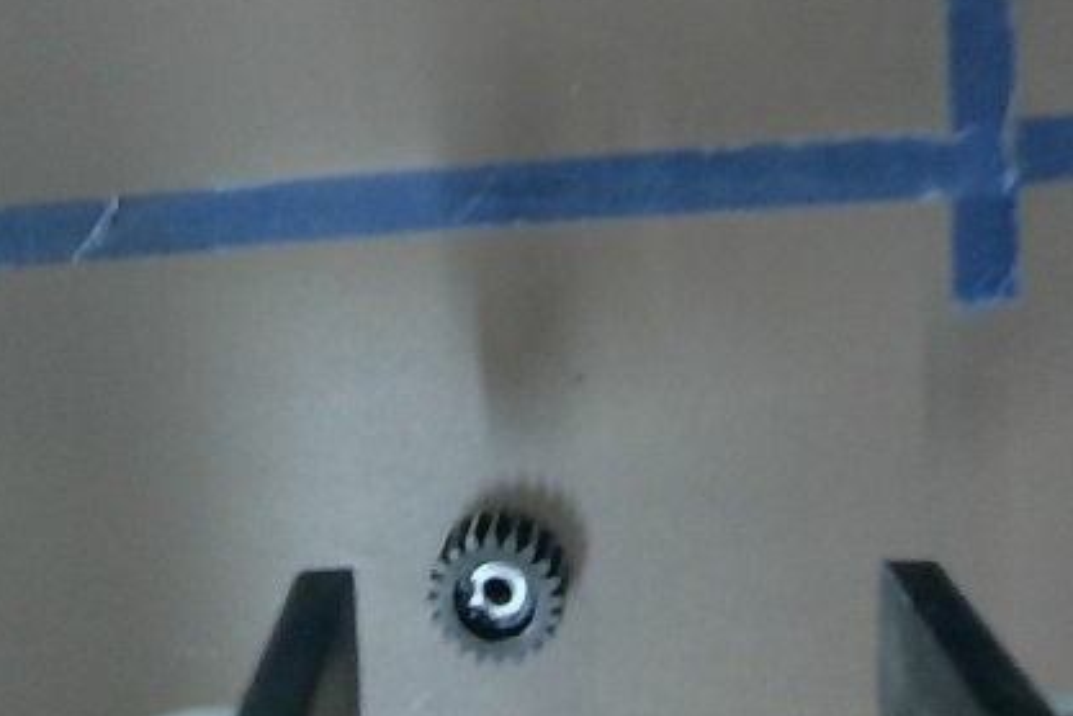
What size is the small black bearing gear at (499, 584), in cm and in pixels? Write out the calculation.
True span ≈ 2.5 cm
Opposite edges: (499, 511), (499, 658)
Span in pixels = 658 − 511 = 147 px
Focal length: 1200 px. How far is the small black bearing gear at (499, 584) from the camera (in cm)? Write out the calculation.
Distance from the camera = focal length × true span ÷ span in pixels = 1200 × 2.5 ÷ 147 = 20.4 cm
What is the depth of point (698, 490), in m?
0.191
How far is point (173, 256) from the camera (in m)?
0.194
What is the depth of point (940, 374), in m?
0.185
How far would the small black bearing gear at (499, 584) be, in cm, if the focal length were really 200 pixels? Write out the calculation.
Distance from the camera = focal length × true span ÷ span in pixels = 200 × 2.5 ÷ 147 = 3.4 cm
